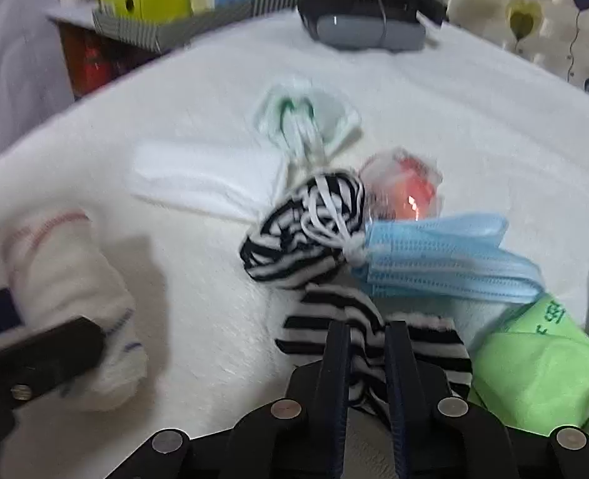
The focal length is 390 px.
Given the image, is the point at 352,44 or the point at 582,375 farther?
the point at 352,44

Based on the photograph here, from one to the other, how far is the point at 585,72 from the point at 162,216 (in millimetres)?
648

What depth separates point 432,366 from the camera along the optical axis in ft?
0.30

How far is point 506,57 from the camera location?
396 millimetres

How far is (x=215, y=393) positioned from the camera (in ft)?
0.50

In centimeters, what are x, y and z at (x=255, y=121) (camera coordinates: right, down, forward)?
(-2.5, -7.0, 22.4)

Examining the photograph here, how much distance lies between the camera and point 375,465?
0.432 ft

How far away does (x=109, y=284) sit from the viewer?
137mm

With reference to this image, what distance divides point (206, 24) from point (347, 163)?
1.061ft

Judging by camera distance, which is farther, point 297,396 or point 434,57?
point 434,57

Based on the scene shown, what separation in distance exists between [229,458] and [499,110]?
355mm

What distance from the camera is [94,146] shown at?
266 millimetres

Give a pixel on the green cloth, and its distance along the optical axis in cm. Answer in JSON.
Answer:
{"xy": [541, 368], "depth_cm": 12.4}

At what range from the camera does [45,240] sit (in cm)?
12.4

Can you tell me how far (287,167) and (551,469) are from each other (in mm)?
193

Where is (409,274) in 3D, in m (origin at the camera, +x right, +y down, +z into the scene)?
(0.047, 0.015, 0.153)

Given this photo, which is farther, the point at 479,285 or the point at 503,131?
the point at 503,131

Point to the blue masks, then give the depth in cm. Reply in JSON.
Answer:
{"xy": [441, 262], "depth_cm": 14.9}

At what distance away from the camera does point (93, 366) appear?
4.68 inches

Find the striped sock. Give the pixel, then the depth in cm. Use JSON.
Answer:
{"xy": [366, 337], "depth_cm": 13.4}
